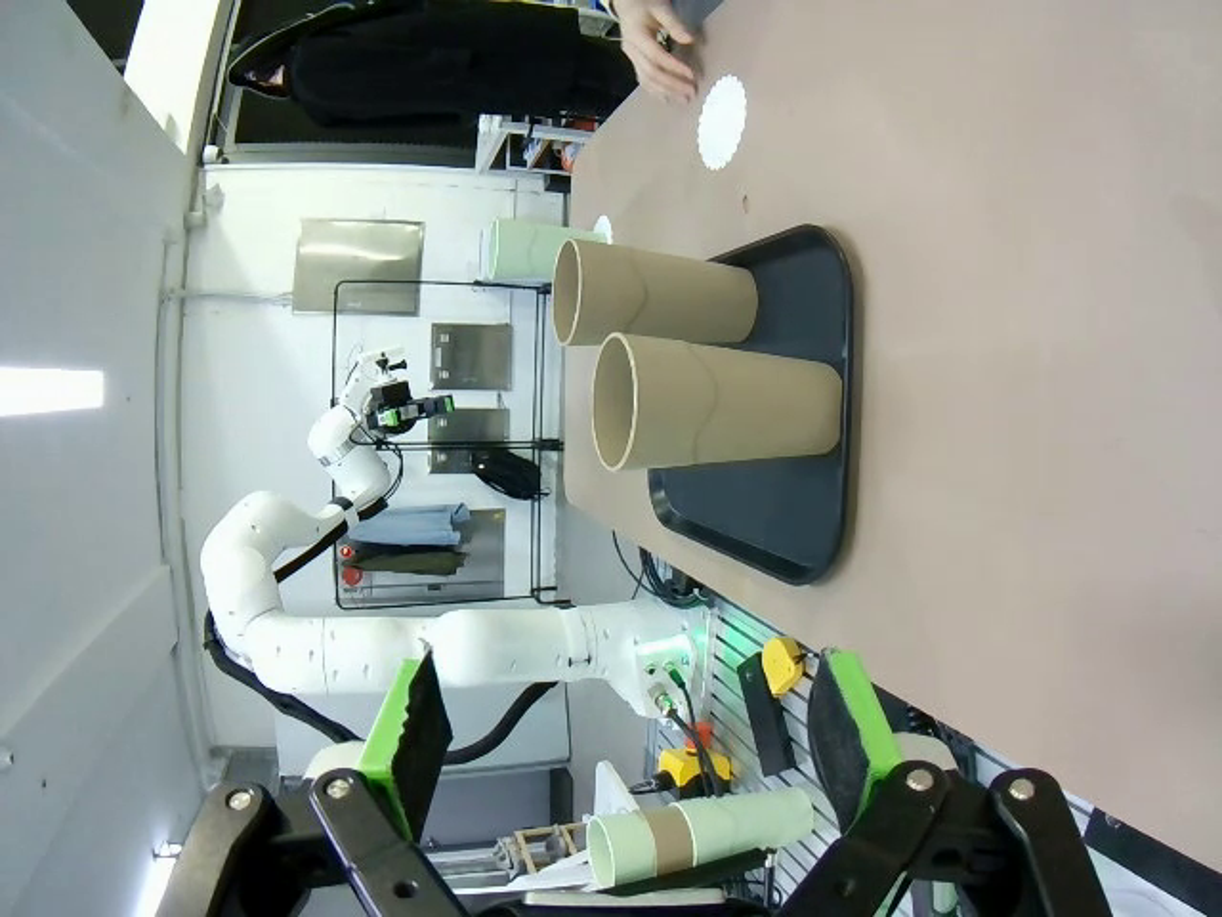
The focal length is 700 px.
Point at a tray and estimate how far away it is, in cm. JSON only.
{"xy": [770, 514], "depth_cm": 54.8}
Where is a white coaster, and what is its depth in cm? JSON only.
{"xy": [722, 115], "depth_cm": 59.5}
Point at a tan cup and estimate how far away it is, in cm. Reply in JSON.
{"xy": [676, 402], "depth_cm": 39.8}
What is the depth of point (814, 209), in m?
0.477
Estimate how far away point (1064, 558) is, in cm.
28.7
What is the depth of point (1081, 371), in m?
0.275
